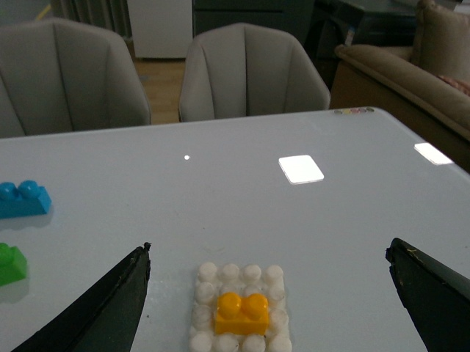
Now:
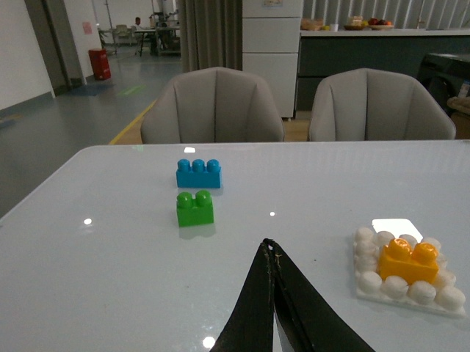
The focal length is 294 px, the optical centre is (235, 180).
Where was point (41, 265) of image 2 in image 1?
out of view
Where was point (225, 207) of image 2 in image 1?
[49, 244]
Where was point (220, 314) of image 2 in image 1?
out of view
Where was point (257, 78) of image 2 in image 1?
[110, 38]
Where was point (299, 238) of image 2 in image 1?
hidden
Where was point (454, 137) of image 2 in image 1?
[328, 106]
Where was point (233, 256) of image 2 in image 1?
hidden
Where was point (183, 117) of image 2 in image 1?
[16, 91]
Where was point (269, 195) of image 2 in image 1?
[111, 215]
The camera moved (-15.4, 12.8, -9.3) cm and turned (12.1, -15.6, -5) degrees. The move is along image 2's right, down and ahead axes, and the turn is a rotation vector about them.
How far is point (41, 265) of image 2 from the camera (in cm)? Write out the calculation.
Same point in image 1: out of view, so can't triangulate
Depth by eye: about 45.6 cm
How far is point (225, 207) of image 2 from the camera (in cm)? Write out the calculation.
Same point in image 1: (49, 244)
Lens distortion: small
Corrected for the turn = (49, 244) rotated by (-12.1, 15.6, 5) degrees = (132, 288)
Disparity in x = 132 - 225 = -93 px
Pixels from centre = 132 - 235 = -103 px
Depth = (focal length * move right - pixels from centre * move ahead) / disparity = (294 * (-15.4) - (-103) * (-9.3)) / (-93) = (-4527.6 - 957.9) / (-93) = -5485.5 / (-93) = 59.0 cm
